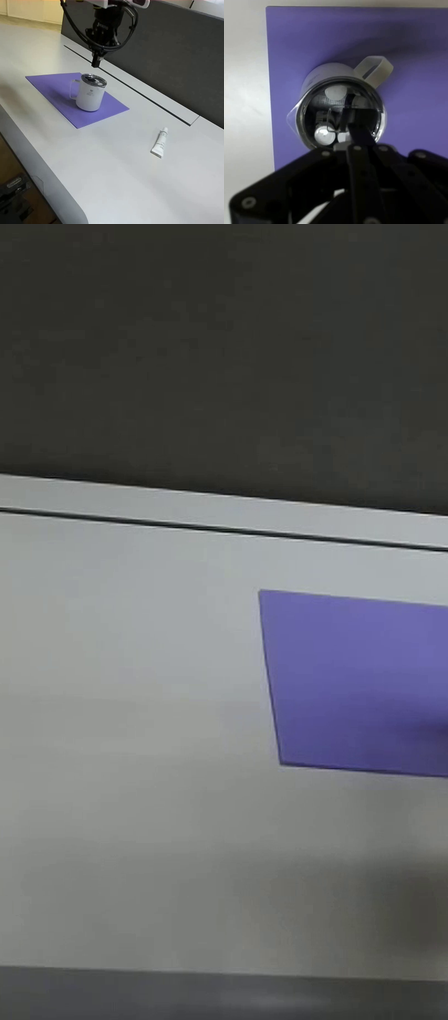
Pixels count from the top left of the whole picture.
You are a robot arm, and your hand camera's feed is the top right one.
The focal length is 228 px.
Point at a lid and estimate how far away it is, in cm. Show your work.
Pixel: (335, 104)
Endpoints: (286, 120), (382, 103)
Apparent size = sqrt((382 - 286)**2 + (120 - 103)**2) = 97 px
Physical size ~ 8.9 cm
Depth = focal length * physical size / apparent size = 228 * 8.9 / 97 = 20.9 cm
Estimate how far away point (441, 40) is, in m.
0.284
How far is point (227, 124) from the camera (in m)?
0.320
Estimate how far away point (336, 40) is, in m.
0.282
